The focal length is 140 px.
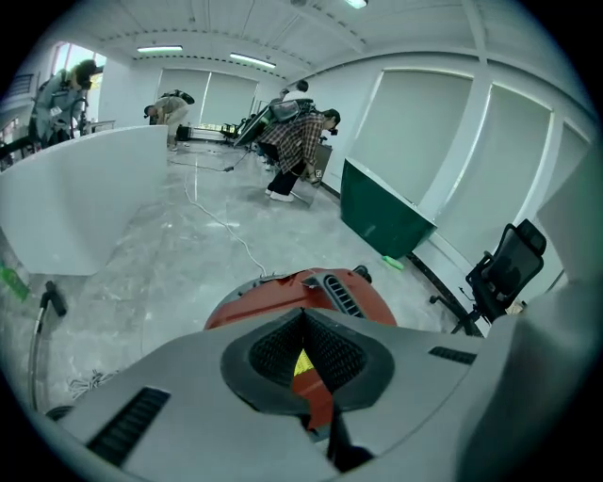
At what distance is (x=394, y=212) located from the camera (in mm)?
1147

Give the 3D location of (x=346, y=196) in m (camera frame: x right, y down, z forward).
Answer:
(0.487, -0.494, 1.537)

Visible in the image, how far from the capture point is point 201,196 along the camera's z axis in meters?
1.08

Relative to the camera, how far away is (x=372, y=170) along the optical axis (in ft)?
6.82

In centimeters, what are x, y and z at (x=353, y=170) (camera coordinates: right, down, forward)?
(53.0, -72.4, 136.4)

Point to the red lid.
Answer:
(282, 296)

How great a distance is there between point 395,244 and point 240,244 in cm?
134.2

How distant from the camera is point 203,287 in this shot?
530mm

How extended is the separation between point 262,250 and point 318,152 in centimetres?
245.7

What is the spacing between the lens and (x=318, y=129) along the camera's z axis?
1.10 m

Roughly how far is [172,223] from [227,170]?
1449 mm

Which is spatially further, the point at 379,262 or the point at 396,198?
the point at 379,262

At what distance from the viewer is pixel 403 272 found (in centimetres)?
125.7

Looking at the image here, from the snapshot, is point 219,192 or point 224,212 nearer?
point 224,212

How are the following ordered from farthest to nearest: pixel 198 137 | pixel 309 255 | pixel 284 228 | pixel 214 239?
1. pixel 198 137
2. pixel 284 228
3. pixel 309 255
4. pixel 214 239

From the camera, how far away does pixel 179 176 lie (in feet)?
4.12

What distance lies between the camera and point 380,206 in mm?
1242

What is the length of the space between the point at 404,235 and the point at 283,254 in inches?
43.69
